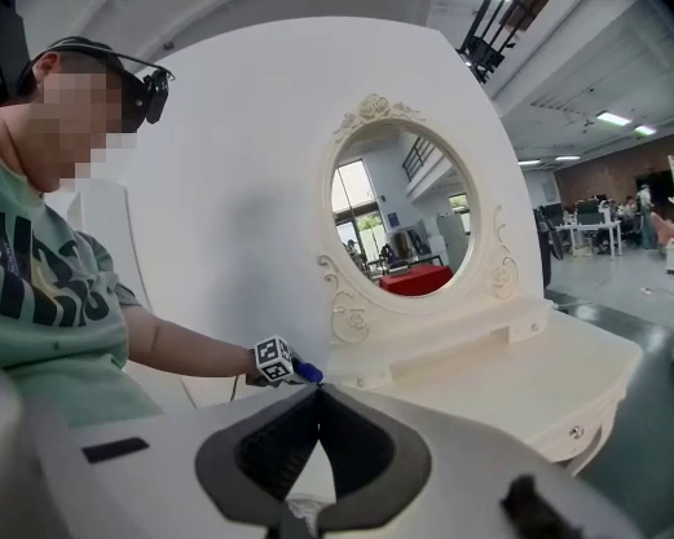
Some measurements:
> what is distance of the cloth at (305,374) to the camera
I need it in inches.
19.5 inches.
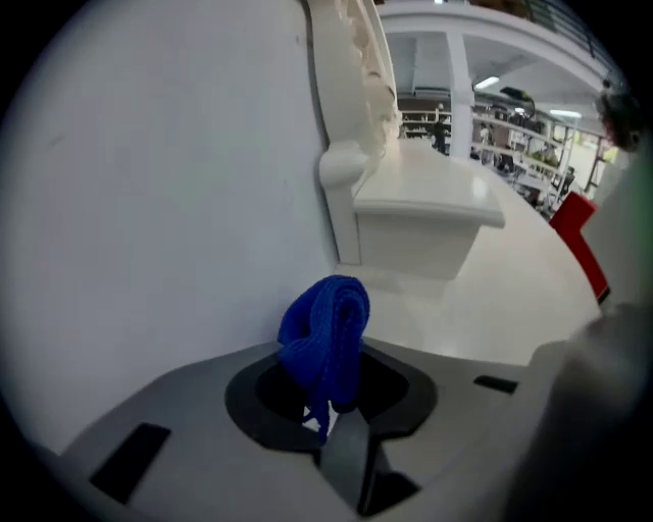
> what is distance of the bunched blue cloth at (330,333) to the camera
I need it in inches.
2.8 inches.
